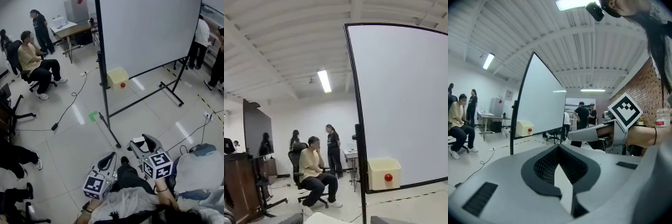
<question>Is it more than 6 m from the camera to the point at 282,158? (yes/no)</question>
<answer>No.</answer>
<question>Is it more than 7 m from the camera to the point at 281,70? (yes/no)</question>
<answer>No.</answer>
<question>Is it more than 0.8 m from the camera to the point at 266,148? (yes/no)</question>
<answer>Yes.</answer>
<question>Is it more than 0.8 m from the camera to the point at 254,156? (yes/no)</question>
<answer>Yes.</answer>
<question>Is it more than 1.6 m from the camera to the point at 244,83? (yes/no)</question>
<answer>Yes.</answer>
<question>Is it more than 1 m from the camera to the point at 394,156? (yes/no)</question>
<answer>No.</answer>
